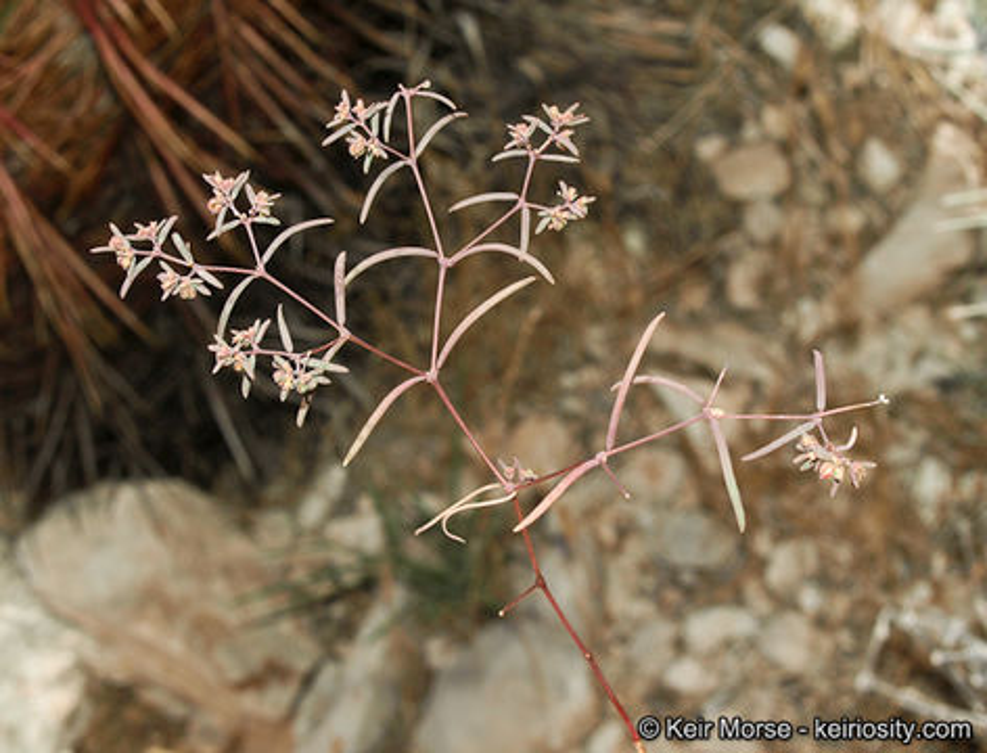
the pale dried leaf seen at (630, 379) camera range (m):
0.220
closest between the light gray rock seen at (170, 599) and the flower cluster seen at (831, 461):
flower cluster
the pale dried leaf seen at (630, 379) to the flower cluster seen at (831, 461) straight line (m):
0.032
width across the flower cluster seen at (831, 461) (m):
0.011
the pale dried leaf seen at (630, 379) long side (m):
0.022
